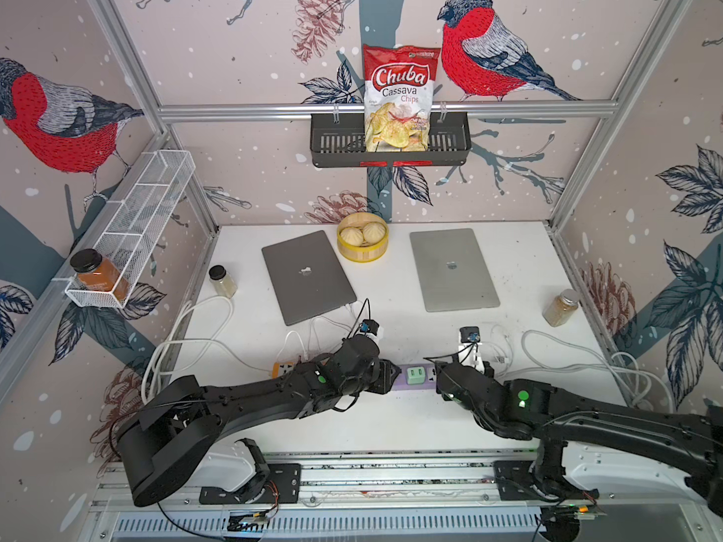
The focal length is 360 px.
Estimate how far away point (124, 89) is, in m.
0.86
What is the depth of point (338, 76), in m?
0.92
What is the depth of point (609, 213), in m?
1.00
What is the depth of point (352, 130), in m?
0.95
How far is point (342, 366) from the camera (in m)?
0.64
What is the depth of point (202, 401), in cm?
46.1
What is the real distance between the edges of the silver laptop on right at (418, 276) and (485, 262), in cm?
21.6
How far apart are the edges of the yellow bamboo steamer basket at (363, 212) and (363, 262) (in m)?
0.19
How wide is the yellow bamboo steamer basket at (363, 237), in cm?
16.3
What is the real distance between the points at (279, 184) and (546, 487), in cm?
101.4
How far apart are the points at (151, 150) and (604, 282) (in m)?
1.28
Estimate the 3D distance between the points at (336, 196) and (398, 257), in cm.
29.3
